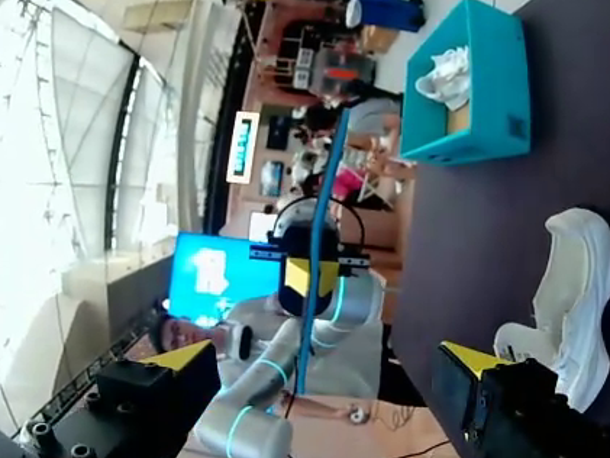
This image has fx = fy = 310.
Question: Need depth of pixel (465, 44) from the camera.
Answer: 1.7 ft

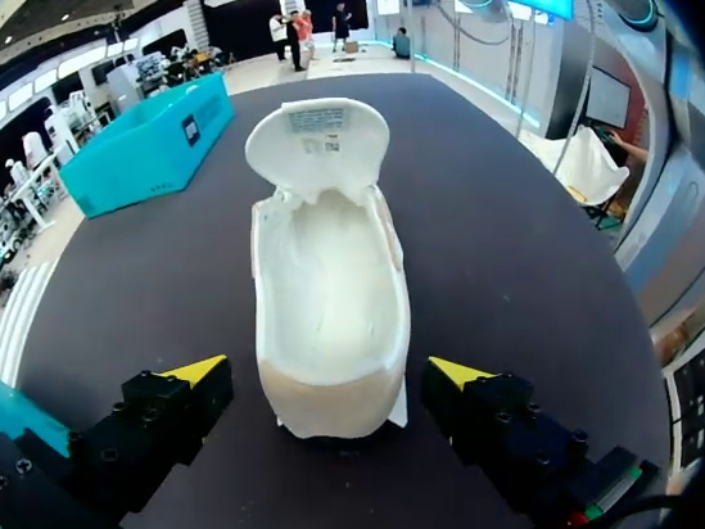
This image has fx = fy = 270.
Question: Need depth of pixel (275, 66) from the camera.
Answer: 15.4 ft

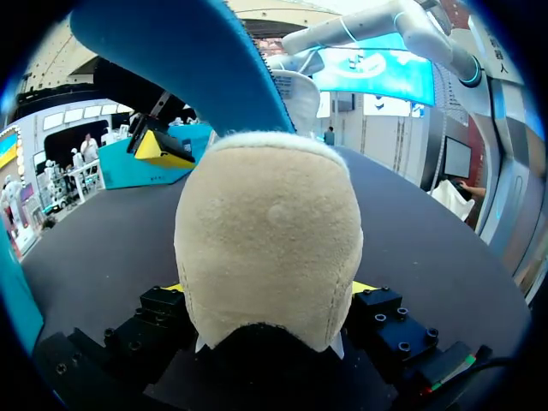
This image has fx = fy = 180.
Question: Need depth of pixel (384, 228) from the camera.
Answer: 0.7 ft

